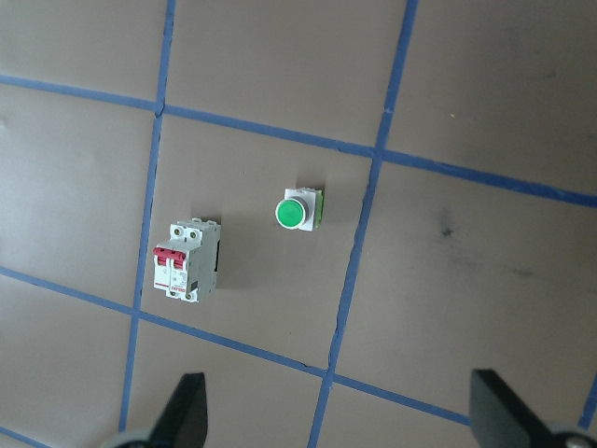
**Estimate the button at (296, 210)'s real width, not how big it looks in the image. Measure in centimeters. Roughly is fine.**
3 cm

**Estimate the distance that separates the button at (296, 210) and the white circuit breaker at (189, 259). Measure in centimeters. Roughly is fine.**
12 cm

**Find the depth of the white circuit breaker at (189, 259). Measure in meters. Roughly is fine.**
0.41 m

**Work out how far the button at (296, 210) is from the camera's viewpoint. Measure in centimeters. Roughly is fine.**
38 cm

